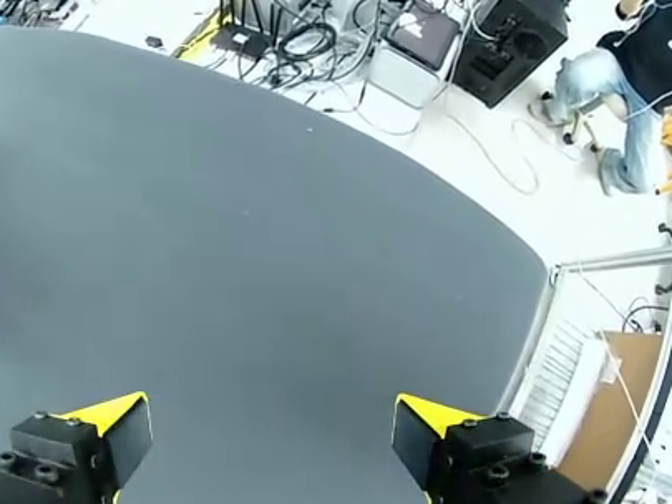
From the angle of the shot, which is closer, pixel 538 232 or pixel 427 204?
pixel 427 204

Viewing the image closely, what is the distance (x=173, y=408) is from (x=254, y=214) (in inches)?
9.21

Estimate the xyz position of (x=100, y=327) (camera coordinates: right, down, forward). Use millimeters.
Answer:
(-262, 83, 322)

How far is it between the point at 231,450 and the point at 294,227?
0.258 metres

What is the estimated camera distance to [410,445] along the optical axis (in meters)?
0.098

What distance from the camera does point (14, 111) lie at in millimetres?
326

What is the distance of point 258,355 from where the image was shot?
35.0 cm

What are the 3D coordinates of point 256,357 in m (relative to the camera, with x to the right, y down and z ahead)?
(-0.082, 0.111, 0.349)

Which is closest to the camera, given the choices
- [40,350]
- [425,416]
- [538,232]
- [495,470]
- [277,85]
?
[495,470]

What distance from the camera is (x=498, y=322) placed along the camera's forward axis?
0.403 m

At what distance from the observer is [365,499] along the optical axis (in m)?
0.350

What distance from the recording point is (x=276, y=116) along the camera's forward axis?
1.259 feet

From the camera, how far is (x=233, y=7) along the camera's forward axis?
1.014 meters

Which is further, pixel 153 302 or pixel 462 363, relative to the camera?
pixel 462 363

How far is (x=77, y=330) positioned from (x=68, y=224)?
13.0 cm

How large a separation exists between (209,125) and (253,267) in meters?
0.176

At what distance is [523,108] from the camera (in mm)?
1412

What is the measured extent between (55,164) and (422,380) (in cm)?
52.7

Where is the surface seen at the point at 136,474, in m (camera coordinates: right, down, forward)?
(-0.228, 0.269, 0.306)

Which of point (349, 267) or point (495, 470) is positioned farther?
point (349, 267)

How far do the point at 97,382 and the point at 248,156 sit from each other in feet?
1.037

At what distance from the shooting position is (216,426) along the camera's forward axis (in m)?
0.332

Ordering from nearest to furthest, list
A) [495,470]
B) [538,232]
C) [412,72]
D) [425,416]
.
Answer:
1. [495,470]
2. [425,416]
3. [412,72]
4. [538,232]
